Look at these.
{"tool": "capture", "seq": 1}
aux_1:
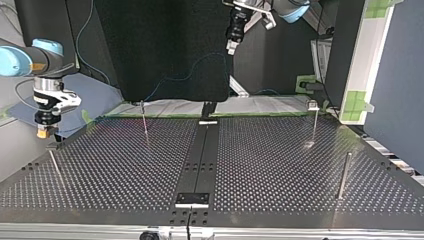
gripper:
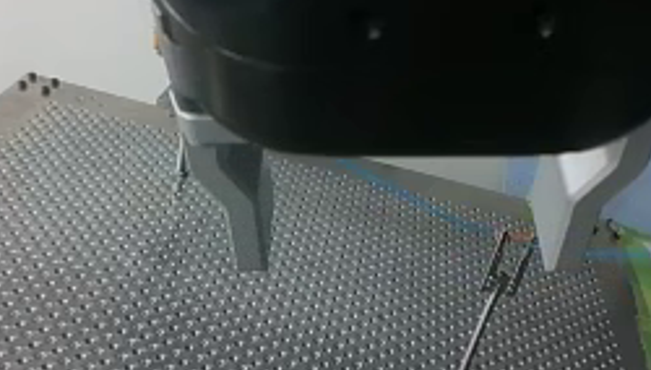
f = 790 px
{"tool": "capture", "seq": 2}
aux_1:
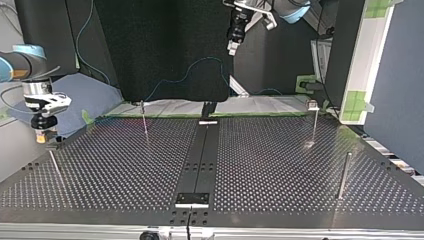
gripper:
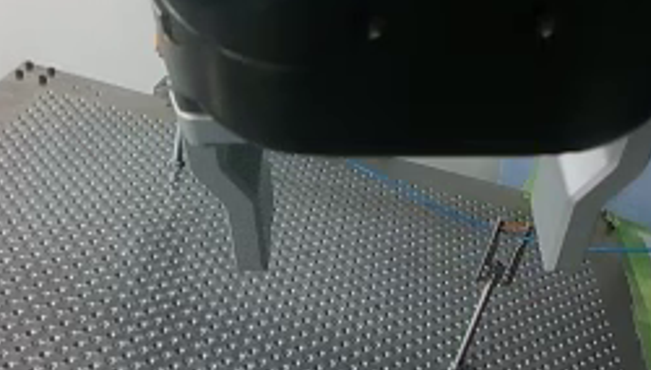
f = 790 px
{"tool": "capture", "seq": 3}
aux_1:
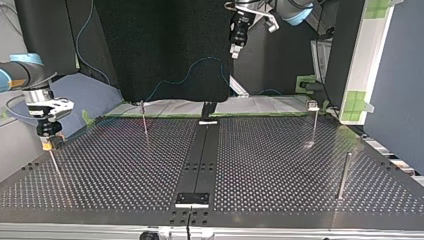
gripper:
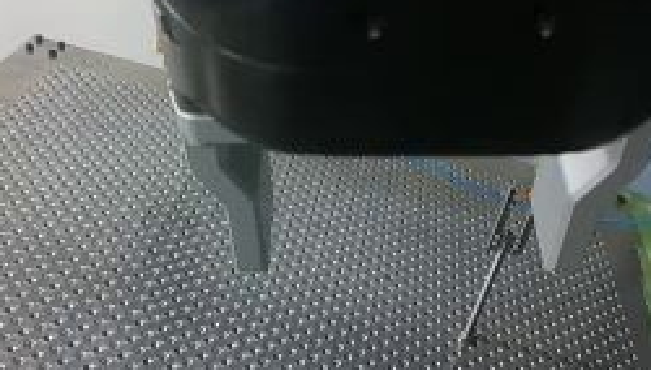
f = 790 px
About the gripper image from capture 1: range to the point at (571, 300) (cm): 88.6
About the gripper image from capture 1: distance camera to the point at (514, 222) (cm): 101.3
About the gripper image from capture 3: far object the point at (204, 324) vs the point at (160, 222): point at (160, 222)
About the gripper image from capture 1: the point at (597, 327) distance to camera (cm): 85.2
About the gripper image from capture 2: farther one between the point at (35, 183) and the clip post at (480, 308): point at (35, 183)
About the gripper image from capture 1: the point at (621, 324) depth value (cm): 86.5
